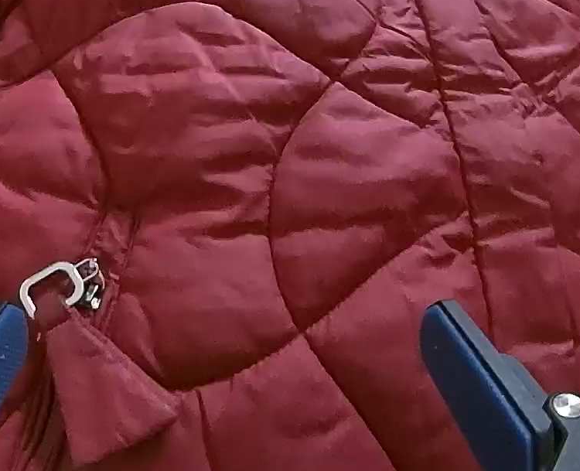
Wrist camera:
[request] What's the z-distance of the spot at pixel (164, 336) from the camera? Give it in cm. No need to be exact. Digits only.
[reply] 15
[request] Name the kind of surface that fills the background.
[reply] Red quilted, padded fabric
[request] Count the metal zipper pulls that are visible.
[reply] There is one metal zipper pull.
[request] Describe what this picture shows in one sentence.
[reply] A close-up of a dark red quilted garment with a silver zipper pull and a fabric tab, with the blue-tipped fingers of a gripper at the edges.
